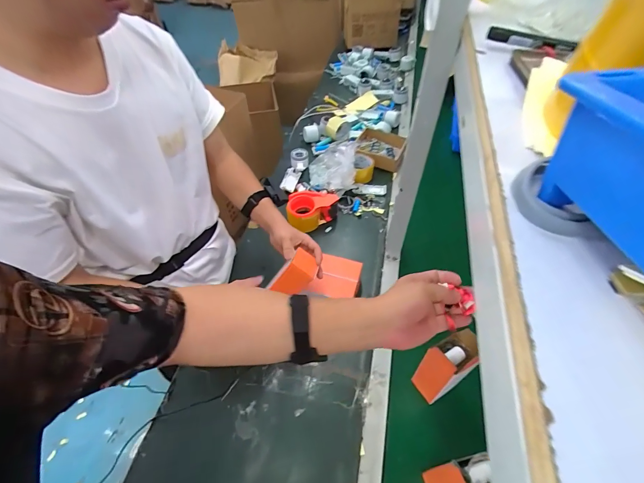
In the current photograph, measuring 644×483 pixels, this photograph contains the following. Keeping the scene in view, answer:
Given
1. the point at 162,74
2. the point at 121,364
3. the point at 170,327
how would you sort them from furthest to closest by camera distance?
1. the point at 162,74
2. the point at 170,327
3. the point at 121,364

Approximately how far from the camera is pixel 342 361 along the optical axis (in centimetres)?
69.5

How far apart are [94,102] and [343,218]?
2.154ft

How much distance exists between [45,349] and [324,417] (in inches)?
20.64

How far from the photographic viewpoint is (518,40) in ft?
1.181

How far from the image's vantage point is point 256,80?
2.016 metres

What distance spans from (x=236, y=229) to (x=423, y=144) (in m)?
1.052

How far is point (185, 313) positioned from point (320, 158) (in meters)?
0.819

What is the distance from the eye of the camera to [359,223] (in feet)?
3.131

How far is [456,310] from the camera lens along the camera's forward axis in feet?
1.432

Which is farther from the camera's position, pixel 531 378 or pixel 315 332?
pixel 315 332

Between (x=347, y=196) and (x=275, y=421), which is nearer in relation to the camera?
(x=275, y=421)

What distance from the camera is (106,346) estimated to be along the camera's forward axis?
264mm

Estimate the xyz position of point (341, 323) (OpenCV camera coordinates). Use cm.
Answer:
(2.4, 10.1, 39.2)

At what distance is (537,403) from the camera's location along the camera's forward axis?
14.8cm

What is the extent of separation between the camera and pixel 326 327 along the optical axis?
15.36 inches

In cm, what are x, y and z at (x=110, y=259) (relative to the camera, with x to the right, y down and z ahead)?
(-36.6, 3.1, 55.2)

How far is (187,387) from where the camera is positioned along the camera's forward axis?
67.4 cm

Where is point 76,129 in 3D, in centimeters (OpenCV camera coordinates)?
(-33.6, -15.4, 43.6)

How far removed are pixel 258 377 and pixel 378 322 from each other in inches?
15.65

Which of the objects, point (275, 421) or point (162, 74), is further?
point (275, 421)

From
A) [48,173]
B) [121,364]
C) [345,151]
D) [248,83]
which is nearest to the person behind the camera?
[121,364]

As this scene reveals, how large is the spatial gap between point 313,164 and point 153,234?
0.652 metres
